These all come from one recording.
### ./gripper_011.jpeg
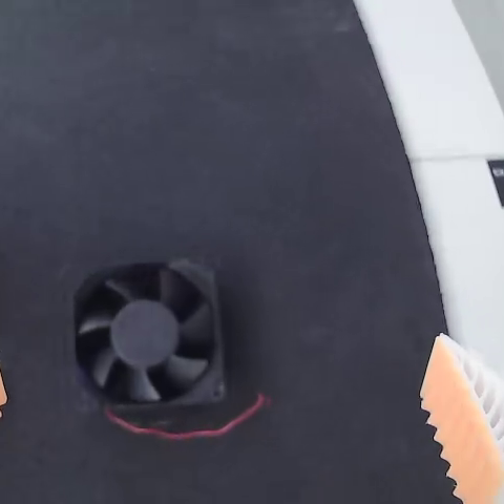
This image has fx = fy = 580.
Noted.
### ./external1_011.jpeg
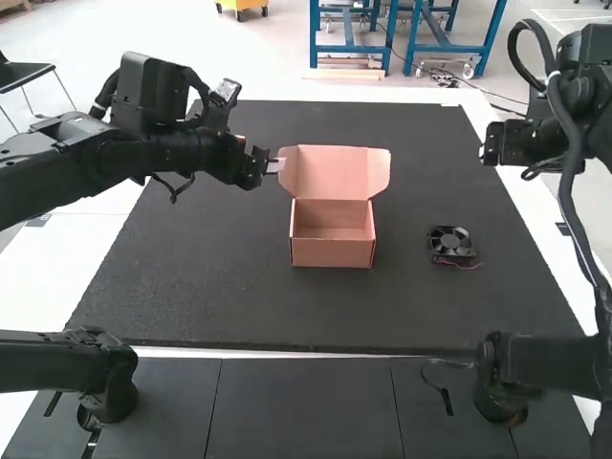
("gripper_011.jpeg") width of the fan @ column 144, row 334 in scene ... 3.6 inches
